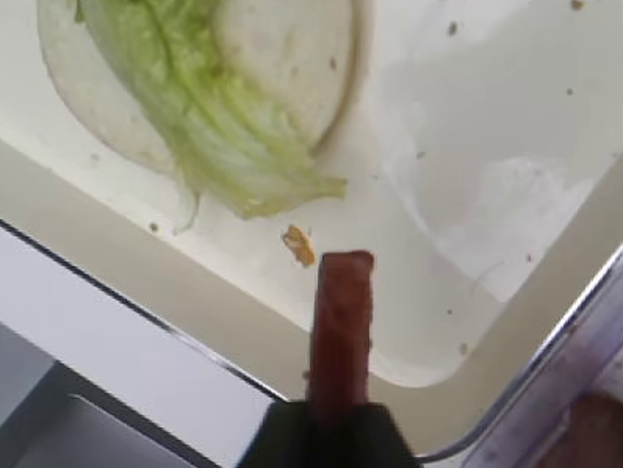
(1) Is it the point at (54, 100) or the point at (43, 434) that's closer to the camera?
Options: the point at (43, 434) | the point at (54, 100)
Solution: the point at (54, 100)
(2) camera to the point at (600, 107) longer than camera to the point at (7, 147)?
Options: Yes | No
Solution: No
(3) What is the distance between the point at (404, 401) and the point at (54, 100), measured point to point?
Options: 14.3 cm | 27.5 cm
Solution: 14.3 cm
